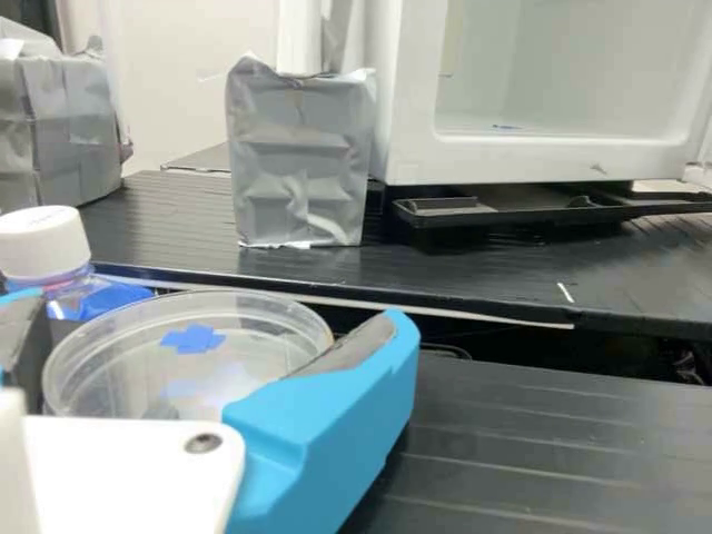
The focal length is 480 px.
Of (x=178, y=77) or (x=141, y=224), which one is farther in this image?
(x=178, y=77)

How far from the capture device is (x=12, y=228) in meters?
0.228

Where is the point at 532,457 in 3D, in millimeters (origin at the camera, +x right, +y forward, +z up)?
(56, 160, -63)

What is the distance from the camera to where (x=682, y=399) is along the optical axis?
194 mm

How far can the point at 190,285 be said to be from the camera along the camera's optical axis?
29.8 centimetres

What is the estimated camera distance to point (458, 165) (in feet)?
1.206

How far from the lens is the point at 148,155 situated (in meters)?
1.014

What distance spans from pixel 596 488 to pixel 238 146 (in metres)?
0.267

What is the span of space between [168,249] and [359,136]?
0.494 ft

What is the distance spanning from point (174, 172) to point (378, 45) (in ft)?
1.033

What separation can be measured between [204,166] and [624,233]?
457 mm

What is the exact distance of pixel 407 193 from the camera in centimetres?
38.3

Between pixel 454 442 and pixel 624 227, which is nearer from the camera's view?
pixel 454 442

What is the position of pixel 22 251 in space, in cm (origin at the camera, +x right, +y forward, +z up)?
(-15.7, 22.8, 0.7)

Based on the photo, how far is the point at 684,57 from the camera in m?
0.447

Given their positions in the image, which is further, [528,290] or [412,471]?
[528,290]

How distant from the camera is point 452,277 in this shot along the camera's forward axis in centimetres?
30.3
